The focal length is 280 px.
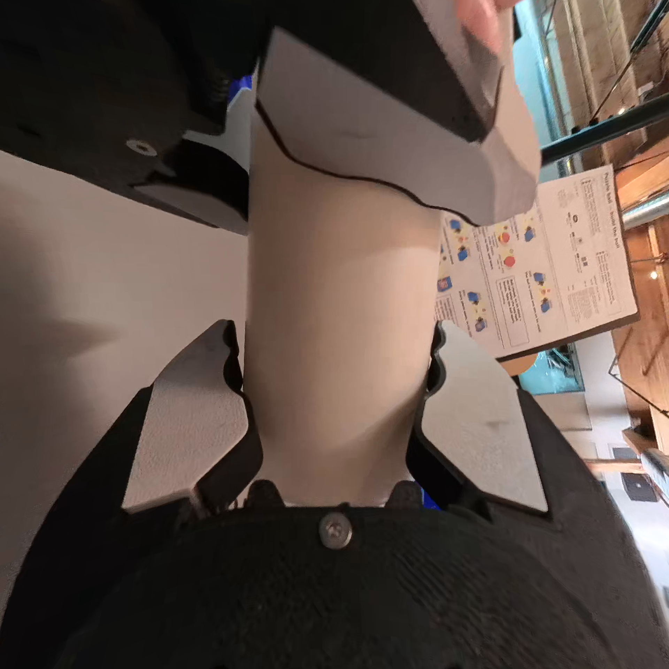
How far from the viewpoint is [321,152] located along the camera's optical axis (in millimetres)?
62

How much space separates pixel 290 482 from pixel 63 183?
246 mm

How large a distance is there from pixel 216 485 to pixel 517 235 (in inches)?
23.89

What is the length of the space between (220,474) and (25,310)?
7.32 inches

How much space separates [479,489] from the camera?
0.060 metres

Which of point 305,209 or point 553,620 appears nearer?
point 553,620

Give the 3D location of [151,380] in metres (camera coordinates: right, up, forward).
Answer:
(-0.139, -0.035, 0.212)

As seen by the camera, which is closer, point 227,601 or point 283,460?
point 227,601

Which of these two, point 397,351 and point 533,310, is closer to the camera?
point 397,351

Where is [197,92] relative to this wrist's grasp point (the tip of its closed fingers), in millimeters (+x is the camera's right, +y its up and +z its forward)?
(-24, 35, -95)

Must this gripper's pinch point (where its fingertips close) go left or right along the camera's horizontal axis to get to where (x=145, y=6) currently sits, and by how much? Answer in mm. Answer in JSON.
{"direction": "left", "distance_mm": 24}

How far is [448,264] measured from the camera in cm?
50.5

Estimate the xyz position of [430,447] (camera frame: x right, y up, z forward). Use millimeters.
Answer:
(24, -28, 69)

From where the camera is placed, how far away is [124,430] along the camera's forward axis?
72 millimetres

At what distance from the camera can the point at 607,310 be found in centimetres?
53.4

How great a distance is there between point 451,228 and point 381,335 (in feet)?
1.639

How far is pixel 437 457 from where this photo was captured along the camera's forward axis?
0.219 feet

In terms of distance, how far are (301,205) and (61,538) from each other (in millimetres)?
85

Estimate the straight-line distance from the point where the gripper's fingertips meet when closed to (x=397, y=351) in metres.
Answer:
0.066

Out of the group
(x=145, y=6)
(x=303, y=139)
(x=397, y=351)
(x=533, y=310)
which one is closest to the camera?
(x=145, y=6)

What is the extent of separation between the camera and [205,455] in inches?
2.61

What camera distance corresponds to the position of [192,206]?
0.106 metres

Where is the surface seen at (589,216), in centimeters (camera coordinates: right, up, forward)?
(47.1, 21.9, 52.0)

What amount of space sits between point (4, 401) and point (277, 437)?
6.56 inches

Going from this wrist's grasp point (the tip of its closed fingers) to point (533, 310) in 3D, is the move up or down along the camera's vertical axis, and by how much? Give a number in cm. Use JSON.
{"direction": "up", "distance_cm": 3.6}

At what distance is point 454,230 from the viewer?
0.500 m

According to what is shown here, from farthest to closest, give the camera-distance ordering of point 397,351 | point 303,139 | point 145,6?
point 397,351
point 303,139
point 145,6
